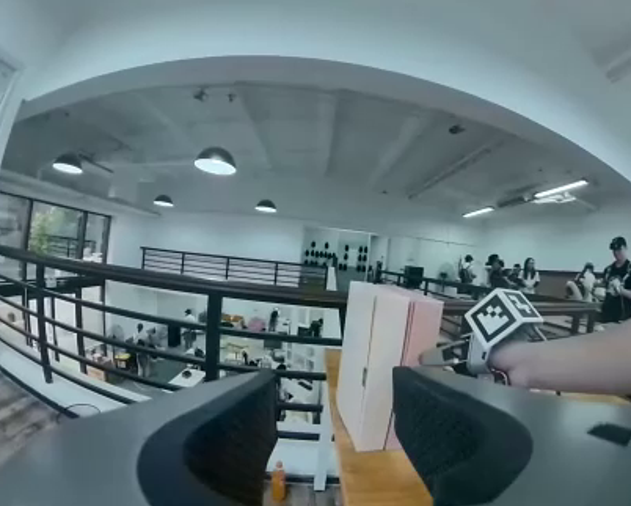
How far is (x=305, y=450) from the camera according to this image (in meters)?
1.019

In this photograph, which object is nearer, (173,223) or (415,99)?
(415,99)

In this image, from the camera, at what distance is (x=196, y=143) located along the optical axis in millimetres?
4584

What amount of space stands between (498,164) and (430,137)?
1554mm

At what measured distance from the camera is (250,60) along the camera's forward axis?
103.5 cm

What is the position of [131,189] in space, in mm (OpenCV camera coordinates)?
(-3821, -1306, 4186)

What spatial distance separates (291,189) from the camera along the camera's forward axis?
21.608 ft

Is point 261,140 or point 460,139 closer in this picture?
point 460,139

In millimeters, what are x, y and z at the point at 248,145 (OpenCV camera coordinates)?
(-1431, -2279, 4727)

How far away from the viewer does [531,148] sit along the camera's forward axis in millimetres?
2915

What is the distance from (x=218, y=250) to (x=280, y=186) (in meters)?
2.606

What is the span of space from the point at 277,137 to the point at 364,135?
68.80 inches

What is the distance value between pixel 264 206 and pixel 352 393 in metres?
5.497

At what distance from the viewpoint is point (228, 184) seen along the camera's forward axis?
644.2 centimetres

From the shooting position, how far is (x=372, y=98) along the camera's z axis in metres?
3.094

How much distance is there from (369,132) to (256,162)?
9.508ft

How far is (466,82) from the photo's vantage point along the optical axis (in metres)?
1.019

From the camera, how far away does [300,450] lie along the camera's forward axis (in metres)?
1.018

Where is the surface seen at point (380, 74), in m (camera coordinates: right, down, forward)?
(0.329, -0.939, 1.045)

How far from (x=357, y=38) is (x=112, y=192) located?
4891mm

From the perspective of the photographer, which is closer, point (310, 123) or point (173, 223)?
point (310, 123)

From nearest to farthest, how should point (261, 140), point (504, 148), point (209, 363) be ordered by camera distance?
point (209, 363), point (504, 148), point (261, 140)

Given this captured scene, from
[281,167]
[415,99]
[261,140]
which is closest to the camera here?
[415,99]
